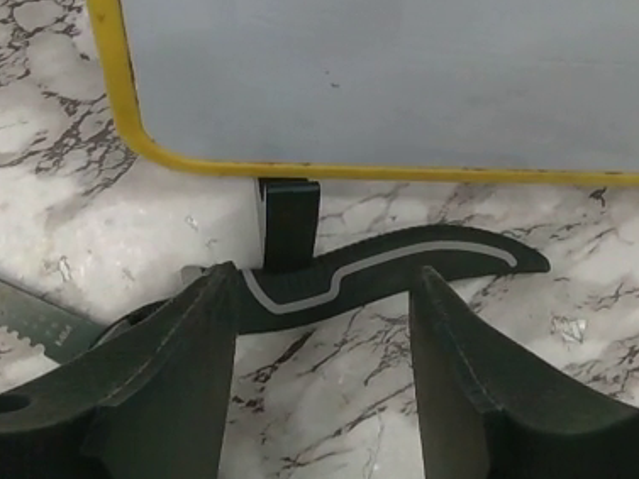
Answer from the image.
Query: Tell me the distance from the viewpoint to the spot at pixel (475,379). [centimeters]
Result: 8.5
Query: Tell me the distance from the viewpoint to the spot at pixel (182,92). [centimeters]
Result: 13.8
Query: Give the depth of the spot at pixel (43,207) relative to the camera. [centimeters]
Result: 18.1
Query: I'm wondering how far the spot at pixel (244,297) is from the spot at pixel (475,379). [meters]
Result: 0.101
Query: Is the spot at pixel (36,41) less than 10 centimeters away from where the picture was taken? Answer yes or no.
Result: no
